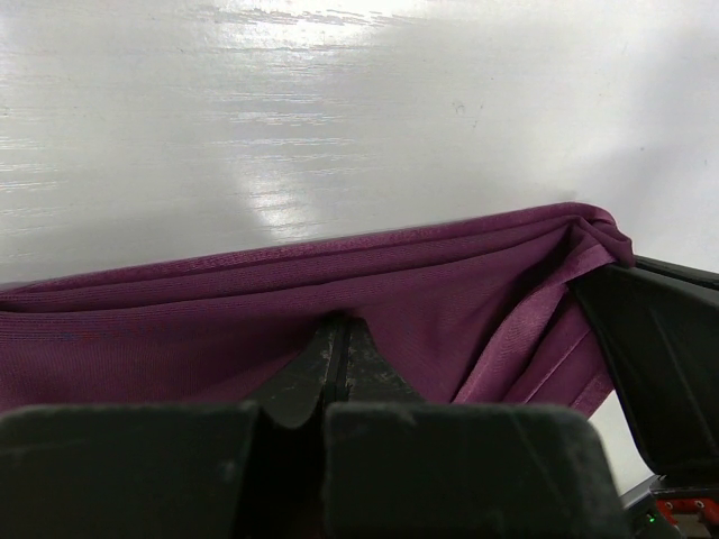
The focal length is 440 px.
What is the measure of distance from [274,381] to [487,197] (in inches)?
4.22

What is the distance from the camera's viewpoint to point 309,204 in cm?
12.7

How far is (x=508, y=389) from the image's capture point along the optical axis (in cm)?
20.8

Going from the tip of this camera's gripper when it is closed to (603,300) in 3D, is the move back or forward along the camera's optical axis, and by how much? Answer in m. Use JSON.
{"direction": "forward", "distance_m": 0.019}

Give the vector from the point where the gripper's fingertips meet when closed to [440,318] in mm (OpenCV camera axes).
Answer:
(37, 1, 24)

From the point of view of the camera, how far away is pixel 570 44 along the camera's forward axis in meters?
0.147

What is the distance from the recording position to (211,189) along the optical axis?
0.366 ft

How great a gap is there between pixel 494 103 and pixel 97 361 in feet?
0.459

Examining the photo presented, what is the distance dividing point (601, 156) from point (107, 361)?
194 mm

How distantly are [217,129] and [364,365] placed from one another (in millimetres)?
66

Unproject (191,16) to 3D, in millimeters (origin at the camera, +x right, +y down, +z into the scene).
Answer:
(-37, -56, 93)

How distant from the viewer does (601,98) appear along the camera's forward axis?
166 millimetres

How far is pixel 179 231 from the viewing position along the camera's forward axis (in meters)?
0.112

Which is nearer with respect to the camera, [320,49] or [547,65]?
[320,49]

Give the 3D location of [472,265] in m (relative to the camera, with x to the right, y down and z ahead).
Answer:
(0.041, -0.004, 0.164)

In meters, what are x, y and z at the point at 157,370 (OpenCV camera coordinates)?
(-0.058, 0.027, 0.124)

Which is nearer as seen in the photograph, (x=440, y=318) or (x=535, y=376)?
(x=440, y=318)

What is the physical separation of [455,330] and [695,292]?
0.269 feet

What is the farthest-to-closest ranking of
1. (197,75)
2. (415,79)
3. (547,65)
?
(547,65), (415,79), (197,75)

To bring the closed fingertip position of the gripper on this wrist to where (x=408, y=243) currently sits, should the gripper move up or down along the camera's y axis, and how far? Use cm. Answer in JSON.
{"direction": "up", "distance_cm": 2.7}

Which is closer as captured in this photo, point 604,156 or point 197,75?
point 197,75

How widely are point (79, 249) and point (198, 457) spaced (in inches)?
3.61

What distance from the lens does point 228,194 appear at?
0.375ft

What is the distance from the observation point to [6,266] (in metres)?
0.097

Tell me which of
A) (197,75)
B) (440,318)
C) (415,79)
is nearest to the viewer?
(197,75)

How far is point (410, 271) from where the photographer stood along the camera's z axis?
0.502ft

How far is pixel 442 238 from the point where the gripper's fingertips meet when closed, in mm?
45
